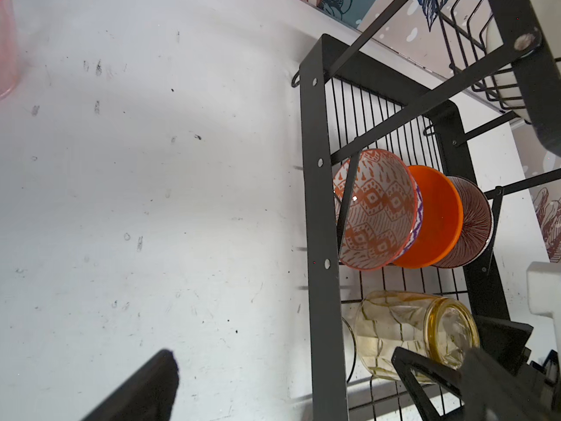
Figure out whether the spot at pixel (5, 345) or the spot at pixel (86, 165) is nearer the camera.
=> The spot at pixel (5, 345)
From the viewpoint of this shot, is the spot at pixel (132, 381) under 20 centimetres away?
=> Yes
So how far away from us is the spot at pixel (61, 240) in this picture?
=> 24.0 centimetres
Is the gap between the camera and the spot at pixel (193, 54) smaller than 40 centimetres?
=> Yes
